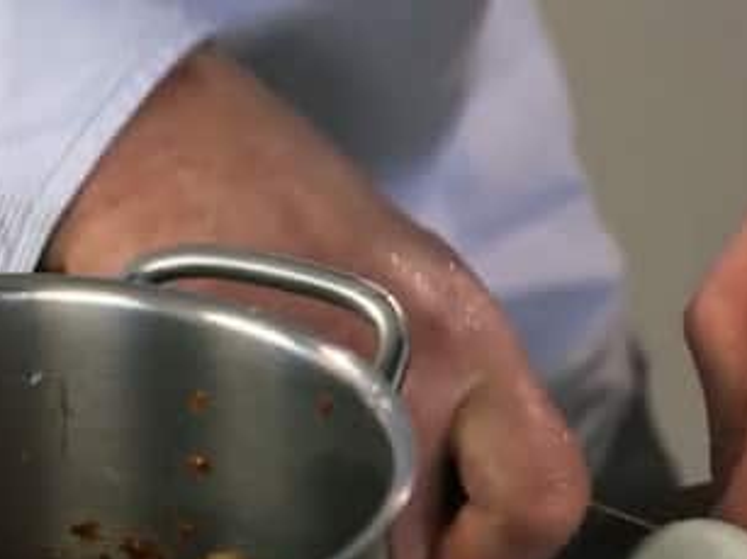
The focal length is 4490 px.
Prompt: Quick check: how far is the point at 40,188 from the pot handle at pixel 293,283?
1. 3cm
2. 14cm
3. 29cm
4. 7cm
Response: 2

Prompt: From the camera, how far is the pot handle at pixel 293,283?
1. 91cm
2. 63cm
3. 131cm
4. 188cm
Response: 3

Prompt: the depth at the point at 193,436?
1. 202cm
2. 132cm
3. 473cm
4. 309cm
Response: 2

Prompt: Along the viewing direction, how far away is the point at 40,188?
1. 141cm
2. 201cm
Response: 1

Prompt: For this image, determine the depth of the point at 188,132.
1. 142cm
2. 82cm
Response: 1

